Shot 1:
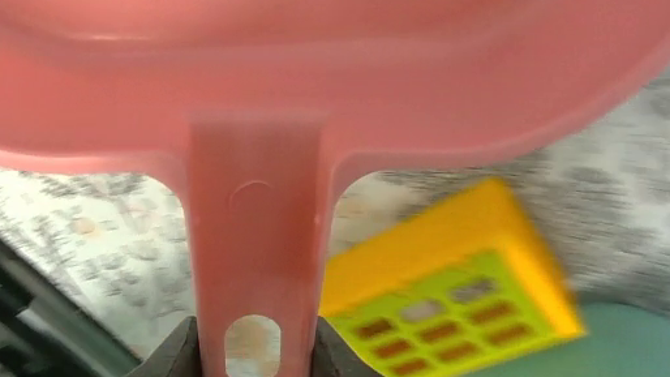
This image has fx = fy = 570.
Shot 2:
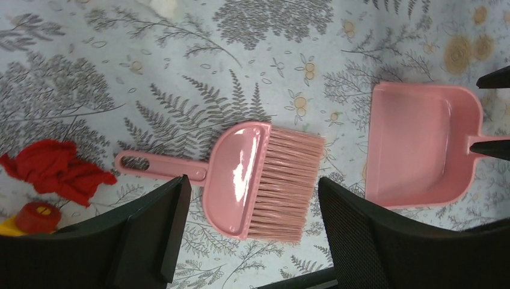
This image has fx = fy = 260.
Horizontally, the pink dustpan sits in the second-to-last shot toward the left.
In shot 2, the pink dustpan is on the right.
